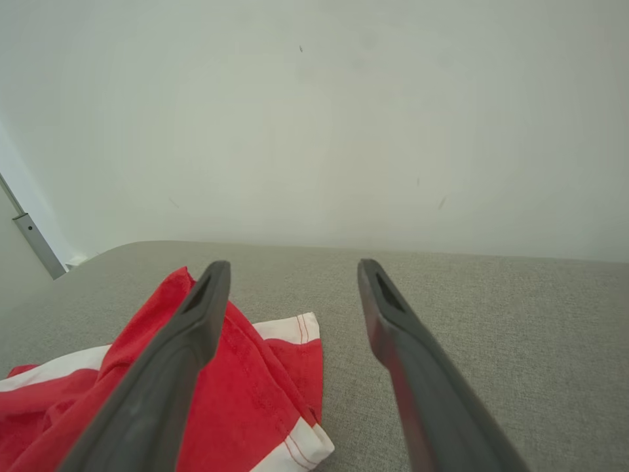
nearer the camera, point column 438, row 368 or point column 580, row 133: point column 438, row 368
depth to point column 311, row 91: 44.9 cm
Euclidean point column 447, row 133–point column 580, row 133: 13.8 cm
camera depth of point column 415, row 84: 39.4 cm
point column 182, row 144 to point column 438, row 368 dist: 62.8 cm
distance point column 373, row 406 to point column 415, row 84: 36.2 cm
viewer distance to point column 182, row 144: 59.5 cm
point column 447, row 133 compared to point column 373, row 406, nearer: point column 373, row 406
